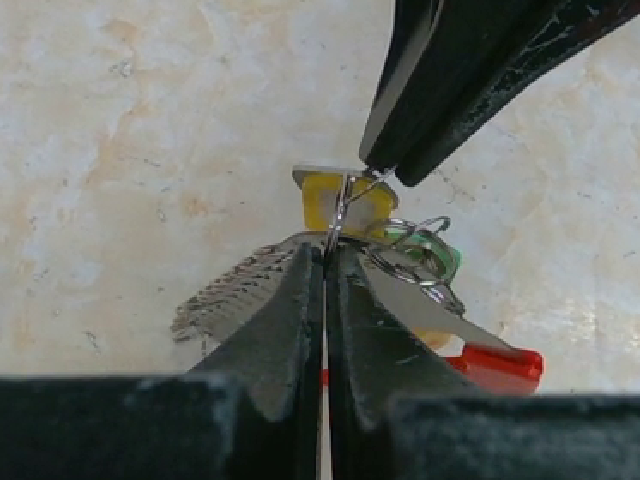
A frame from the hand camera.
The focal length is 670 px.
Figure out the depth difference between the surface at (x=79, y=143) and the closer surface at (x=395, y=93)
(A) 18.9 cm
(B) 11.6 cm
(A)
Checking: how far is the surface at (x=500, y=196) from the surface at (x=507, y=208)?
0.7 cm.
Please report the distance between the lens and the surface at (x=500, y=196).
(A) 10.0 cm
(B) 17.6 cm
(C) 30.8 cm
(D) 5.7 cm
(C)
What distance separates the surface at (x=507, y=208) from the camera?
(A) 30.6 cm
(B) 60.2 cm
(A)
